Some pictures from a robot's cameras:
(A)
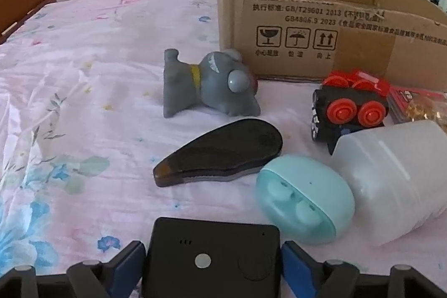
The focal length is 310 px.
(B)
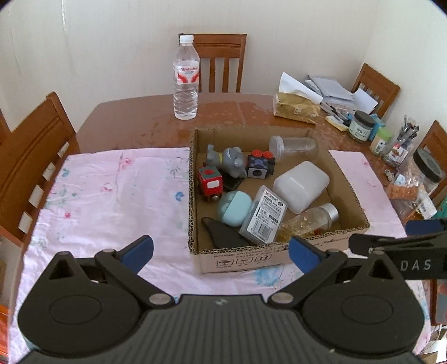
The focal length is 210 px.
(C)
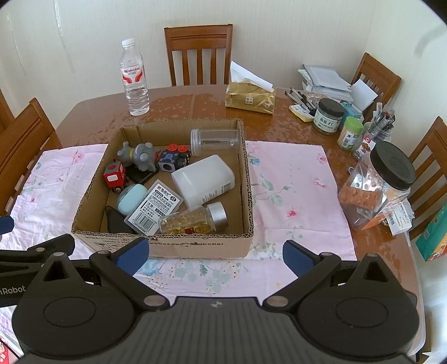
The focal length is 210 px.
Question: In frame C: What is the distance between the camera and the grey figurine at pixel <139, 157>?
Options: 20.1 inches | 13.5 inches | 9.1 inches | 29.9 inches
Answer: 13.5 inches

